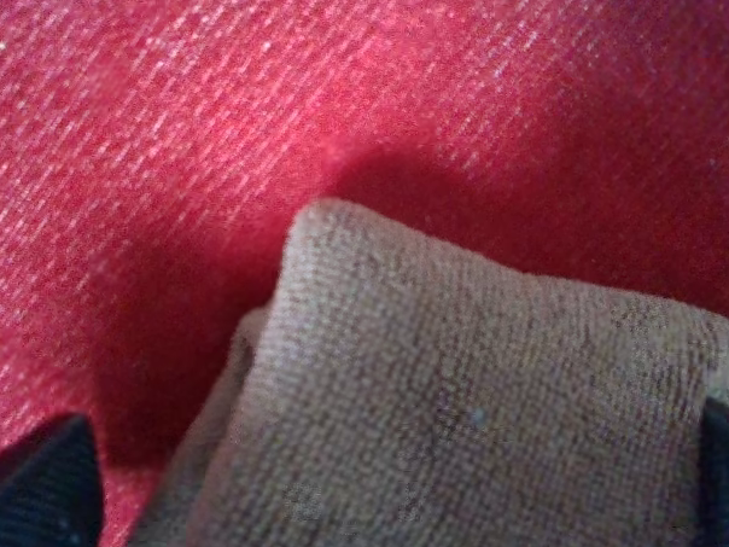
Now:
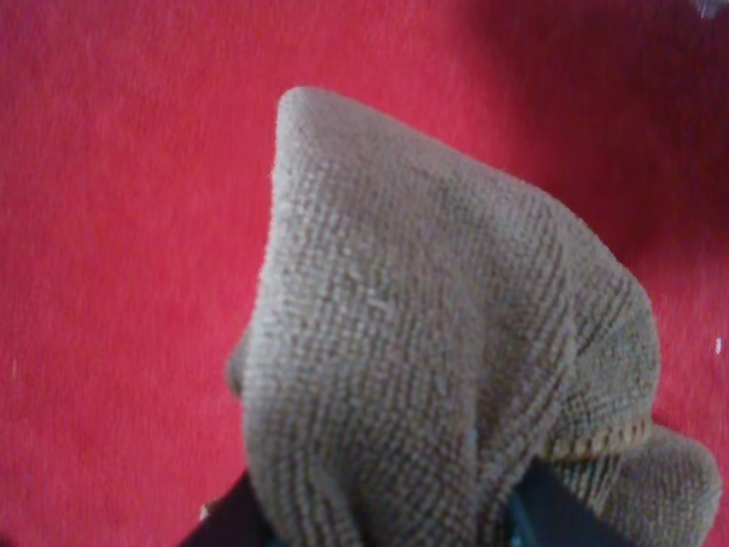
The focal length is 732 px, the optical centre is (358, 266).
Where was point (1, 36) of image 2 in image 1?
out of view
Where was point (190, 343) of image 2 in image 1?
out of view
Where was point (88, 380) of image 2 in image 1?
out of view
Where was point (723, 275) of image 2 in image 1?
out of view
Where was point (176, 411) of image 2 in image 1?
out of view
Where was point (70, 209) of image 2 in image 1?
out of view
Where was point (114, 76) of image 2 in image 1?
out of view
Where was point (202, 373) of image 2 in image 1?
out of view
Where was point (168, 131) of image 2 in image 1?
out of view
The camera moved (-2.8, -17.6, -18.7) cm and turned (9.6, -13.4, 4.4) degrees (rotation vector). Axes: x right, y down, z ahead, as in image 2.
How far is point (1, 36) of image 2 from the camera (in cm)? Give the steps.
Same point in image 1: out of view, so can't triangulate
Depth by eye ≈ 28.4 cm
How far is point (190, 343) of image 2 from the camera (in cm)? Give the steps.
Same point in image 1: out of view, so can't triangulate
Depth by eye ≈ 29.9 cm
